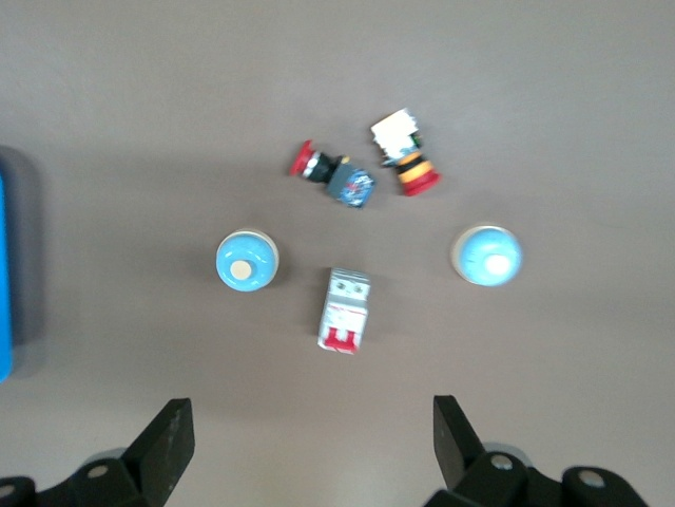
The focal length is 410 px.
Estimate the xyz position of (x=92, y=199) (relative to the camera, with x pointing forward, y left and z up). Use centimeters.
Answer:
(41.7, 25.5, 5.8)

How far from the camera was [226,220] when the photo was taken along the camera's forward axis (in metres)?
0.424

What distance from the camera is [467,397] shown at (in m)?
0.482

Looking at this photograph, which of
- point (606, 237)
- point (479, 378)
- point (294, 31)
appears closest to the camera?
point (294, 31)

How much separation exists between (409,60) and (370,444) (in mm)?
432

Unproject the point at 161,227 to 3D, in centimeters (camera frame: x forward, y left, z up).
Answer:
(42.6, 18.6, 2.9)

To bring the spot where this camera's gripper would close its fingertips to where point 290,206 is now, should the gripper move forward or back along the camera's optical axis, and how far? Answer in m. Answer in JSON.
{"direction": "forward", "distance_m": 0.256}

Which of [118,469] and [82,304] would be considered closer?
[118,469]

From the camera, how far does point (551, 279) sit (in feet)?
1.449

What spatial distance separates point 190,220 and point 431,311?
0.277 m

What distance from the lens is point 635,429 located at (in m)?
0.494

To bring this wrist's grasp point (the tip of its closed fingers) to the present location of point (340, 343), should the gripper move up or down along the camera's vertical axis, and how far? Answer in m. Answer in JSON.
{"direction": "down", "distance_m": 0.024}

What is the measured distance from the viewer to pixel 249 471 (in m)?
0.511

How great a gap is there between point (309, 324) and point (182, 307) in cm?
14.1

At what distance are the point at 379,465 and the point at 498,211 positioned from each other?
13.37 inches

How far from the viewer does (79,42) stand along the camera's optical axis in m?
0.378

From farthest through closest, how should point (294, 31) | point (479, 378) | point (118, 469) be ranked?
point (479, 378) → point (294, 31) → point (118, 469)

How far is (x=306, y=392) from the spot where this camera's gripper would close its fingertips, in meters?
0.333

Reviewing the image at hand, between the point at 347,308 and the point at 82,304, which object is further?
the point at 82,304

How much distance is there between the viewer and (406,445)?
1.639 ft

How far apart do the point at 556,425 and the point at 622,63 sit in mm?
403

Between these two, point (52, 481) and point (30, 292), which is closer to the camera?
point (30, 292)

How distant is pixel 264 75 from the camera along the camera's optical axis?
0.386 meters

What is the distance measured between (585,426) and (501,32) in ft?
1.498

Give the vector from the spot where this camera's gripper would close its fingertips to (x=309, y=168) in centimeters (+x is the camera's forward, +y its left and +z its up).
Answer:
(21.6, 1.8, 14.0)

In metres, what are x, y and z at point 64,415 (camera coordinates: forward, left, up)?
(0.489, 0.333, -0.194)

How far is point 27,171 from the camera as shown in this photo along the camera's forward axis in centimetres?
41.0
